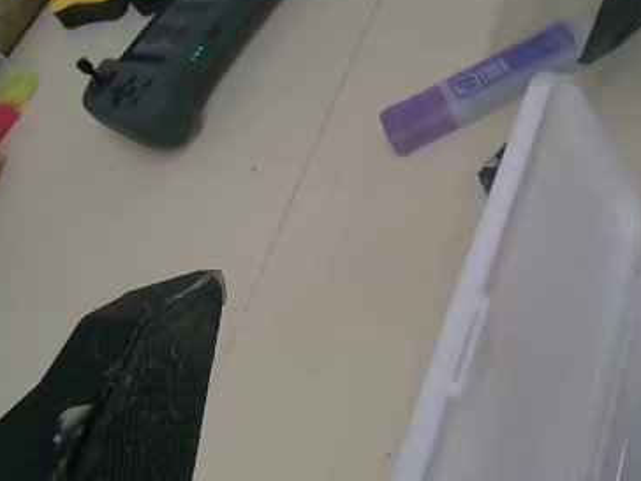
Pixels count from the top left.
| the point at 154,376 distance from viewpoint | 7.9 cm |
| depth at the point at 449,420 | 17.4 cm |
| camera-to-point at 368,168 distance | 38.2 cm |
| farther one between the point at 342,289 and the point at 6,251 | the point at 6,251 |
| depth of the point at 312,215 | 38.4 cm |
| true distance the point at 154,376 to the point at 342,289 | 26.9 cm |
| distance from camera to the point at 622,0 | 25.4 cm |
